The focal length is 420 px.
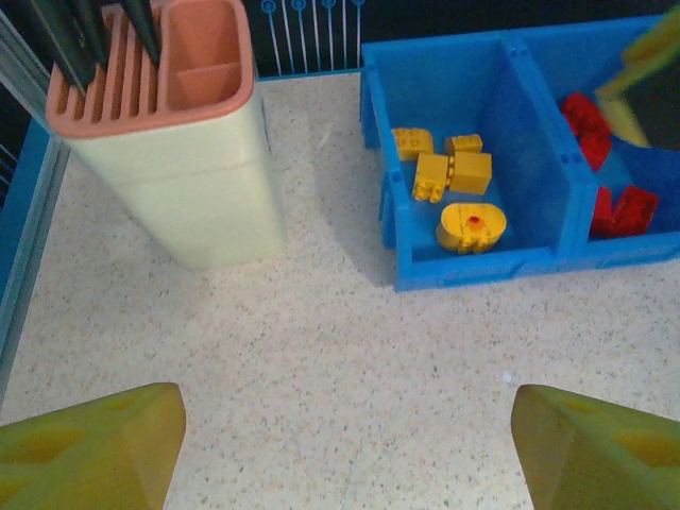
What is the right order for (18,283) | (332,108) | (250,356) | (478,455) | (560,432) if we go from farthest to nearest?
(332,108) → (18,283) → (250,356) → (478,455) → (560,432)

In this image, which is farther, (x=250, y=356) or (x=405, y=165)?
(x=405, y=165)

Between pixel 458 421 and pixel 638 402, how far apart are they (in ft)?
0.517

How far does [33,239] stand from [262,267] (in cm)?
26.4

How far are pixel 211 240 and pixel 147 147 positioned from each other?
12.7cm

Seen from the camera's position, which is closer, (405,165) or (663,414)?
(663,414)

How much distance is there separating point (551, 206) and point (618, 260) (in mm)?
95

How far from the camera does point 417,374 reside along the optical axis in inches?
14.61

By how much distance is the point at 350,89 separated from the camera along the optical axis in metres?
0.546

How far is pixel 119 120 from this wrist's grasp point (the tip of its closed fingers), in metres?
0.238

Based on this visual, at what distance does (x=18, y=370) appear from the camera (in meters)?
0.383

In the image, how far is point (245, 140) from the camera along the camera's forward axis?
28.1 centimetres

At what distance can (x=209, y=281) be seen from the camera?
421 mm

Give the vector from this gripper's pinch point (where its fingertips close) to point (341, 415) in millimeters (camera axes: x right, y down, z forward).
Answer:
(0, 105, 264)

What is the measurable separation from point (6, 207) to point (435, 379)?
1.695 ft

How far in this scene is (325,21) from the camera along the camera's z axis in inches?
20.63

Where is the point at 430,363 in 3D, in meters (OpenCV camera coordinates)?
(0.083, 0.100, 0.375)

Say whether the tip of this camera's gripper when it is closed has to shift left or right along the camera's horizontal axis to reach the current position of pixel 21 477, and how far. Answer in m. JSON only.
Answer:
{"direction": "left", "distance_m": 0.045}

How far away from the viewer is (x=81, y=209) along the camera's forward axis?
0.467m

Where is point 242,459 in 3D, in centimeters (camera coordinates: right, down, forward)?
(-8.1, 17.1, 34.3)

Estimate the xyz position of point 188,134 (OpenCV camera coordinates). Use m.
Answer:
(-0.095, -0.076, 0.259)

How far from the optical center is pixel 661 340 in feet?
1.241

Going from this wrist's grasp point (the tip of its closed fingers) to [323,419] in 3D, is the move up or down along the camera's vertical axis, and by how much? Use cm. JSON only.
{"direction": "down", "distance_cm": 10.8}

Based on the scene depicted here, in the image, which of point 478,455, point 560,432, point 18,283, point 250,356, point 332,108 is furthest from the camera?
point 332,108

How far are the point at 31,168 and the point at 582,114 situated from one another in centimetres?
66.5

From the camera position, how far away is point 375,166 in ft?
1.587
